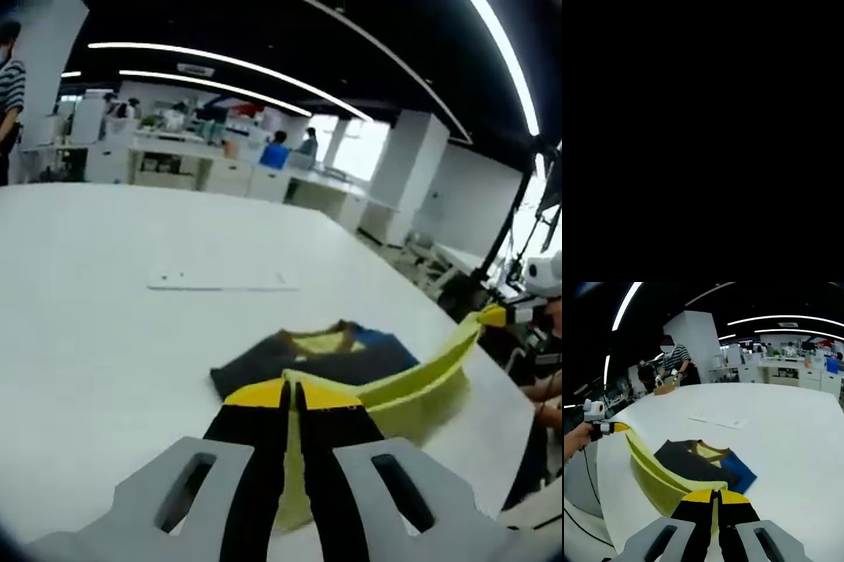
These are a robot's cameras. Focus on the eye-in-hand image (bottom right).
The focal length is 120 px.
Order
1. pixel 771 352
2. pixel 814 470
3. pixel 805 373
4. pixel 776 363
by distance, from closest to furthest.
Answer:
pixel 814 470 < pixel 805 373 < pixel 776 363 < pixel 771 352

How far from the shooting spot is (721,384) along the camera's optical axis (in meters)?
1.05

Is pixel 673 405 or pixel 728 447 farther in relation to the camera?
pixel 673 405

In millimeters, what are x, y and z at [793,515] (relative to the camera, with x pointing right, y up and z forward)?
(158, -167, 129)

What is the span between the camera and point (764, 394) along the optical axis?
649 millimetres

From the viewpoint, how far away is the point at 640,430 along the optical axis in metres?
0.67

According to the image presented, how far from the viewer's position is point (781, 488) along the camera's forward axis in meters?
0.20

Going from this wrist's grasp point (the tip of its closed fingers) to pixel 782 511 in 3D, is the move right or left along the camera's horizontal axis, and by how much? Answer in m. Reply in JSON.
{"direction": "right", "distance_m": 0.123}

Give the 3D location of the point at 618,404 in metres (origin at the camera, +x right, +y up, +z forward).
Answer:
(-3.476, 0.776, 4.116)

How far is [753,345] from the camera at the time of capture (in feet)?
12.65

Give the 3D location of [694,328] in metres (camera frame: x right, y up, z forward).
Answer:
(-0.281, 2.331, 2.415)

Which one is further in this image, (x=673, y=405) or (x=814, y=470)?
(x=673, y=405)

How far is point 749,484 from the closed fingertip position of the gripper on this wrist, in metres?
0.15

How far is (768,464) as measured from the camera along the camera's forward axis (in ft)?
0.86

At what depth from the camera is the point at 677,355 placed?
1.57 metres

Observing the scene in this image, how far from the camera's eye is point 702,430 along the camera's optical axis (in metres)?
0.49

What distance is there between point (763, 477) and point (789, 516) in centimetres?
11.5

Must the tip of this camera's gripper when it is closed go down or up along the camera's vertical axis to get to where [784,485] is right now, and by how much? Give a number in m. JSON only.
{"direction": "down", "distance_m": 0.071}

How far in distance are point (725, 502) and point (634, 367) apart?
601.3 cm

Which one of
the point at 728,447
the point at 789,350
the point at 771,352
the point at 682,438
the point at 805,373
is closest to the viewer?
the point at 728,447

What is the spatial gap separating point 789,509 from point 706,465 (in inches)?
9.09

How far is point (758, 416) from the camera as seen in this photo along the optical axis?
46.8 centimetres

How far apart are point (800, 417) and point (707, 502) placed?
489mm

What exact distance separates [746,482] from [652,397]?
1.50m

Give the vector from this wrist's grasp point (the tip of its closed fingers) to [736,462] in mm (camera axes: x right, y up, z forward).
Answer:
(63, -39, 175)

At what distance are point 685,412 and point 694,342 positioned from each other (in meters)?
2.55

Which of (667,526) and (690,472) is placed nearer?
(667,526)
